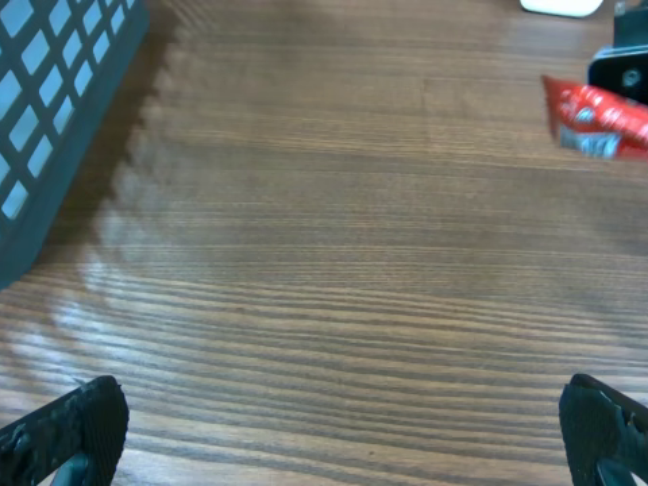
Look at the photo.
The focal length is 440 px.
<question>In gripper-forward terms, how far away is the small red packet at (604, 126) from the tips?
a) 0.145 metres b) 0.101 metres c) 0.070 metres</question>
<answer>b) 0.101 metres</answer>
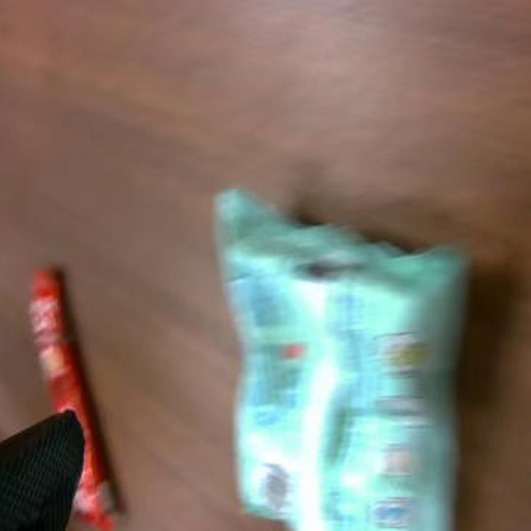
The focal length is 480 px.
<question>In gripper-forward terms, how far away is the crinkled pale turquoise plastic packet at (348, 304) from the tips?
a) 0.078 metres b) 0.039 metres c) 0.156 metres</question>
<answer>b) 0.039 metres</answer>
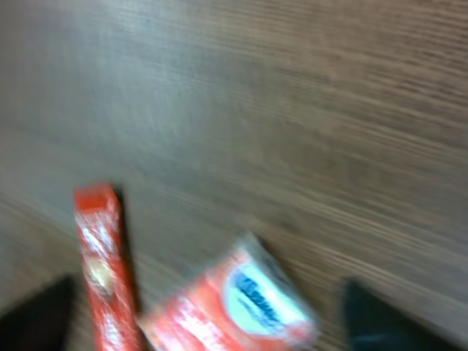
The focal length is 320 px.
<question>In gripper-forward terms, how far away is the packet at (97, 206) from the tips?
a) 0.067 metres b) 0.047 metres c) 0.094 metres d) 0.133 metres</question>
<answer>c) 0.094 metres</answer>
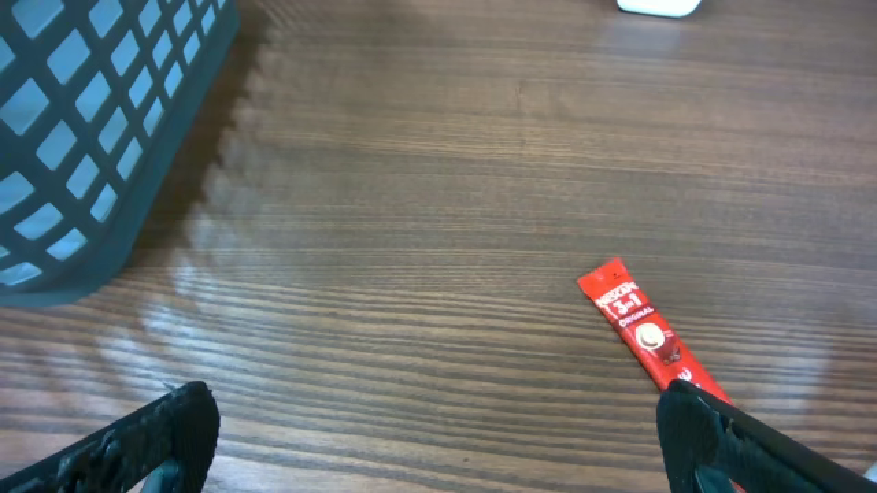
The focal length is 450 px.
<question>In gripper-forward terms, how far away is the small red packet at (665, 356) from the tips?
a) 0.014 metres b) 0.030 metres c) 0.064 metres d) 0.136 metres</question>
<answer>d) 0.136 metres</answer>
